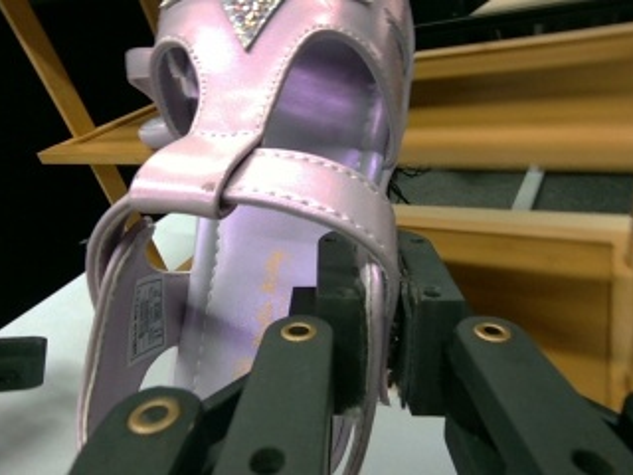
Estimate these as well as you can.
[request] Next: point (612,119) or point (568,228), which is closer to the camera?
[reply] point (612,119)
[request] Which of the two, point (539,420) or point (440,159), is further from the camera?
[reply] point (440,159)
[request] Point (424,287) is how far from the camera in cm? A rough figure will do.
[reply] 8
